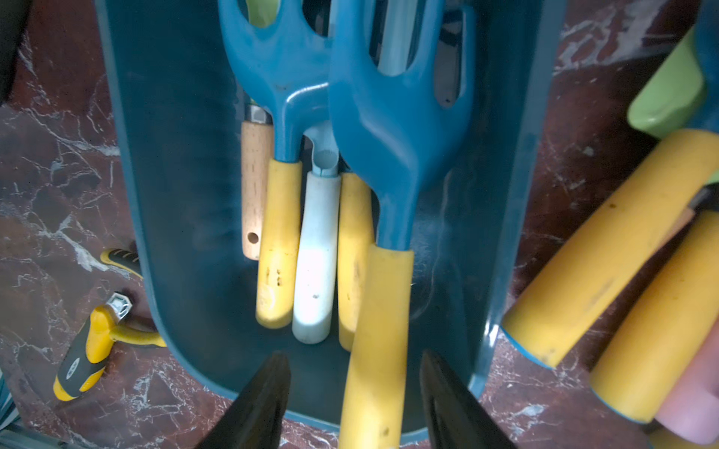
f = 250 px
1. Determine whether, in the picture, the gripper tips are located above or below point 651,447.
above
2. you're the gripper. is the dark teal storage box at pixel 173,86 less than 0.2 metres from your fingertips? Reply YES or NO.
YES
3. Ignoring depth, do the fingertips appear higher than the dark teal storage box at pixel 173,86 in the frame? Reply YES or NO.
NO
